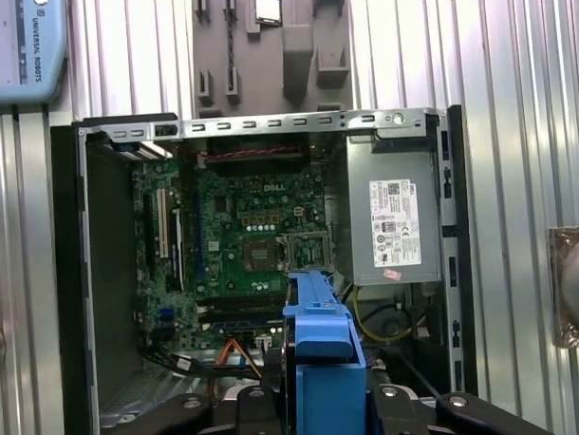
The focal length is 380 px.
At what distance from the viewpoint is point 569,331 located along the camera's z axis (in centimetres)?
48.9

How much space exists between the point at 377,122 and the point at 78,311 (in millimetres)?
306

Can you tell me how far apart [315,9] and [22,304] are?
1.805 ft

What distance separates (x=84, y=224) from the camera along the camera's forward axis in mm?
328

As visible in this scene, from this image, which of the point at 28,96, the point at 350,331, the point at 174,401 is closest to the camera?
the point at 174,401

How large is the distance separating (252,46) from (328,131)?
240 millimetres

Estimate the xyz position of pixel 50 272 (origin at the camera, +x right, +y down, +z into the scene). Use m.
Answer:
(-0.316, 0.072, 0.496)

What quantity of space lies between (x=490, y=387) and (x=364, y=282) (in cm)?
30.7

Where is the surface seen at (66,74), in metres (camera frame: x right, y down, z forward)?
(-0.299, -0.192, 0.505)

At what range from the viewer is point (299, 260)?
1.560ft

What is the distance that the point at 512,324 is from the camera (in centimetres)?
49.8

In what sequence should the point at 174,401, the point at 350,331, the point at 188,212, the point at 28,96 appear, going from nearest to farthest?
the point at 174,401
the point at 350,331
the point at 188,212
the point at 28,96

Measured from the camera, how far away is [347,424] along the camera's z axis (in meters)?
0.115

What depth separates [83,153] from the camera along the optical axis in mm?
331

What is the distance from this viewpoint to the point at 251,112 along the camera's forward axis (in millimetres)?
495

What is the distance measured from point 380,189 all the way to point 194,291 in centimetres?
27.0

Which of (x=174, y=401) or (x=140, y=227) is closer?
(x=174, y=401)

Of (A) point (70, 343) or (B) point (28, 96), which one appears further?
(B) point (28, 96)

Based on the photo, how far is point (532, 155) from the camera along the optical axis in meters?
0.505

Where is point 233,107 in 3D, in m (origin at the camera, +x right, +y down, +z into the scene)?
(-0.073, -0.144, 0.496)

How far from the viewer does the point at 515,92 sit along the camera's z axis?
0.508 meters

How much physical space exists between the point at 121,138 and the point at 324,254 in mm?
260

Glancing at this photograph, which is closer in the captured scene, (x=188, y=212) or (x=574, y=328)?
(x=188, y=212)
